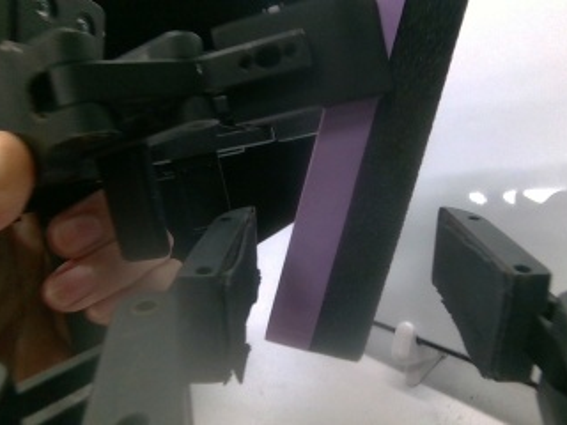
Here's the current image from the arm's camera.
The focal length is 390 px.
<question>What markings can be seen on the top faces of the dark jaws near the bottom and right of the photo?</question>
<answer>They have small round holes in them.</answer>
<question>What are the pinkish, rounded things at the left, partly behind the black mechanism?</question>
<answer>They are the fingers of a person's hand.</answer>
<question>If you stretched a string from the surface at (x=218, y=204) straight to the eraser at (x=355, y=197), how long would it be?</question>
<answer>97 mm</answer>
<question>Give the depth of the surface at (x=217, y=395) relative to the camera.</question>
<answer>272 mm</answer>
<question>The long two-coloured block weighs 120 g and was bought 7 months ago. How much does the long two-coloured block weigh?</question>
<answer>The long two-coloured block weighs 120 g.</answer>
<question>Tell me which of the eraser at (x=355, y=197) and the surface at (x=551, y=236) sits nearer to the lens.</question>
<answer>the eraser at (x=355, y=197)</answer>
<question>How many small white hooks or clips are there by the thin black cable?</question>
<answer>There is one small white clip by the cable.</answer>
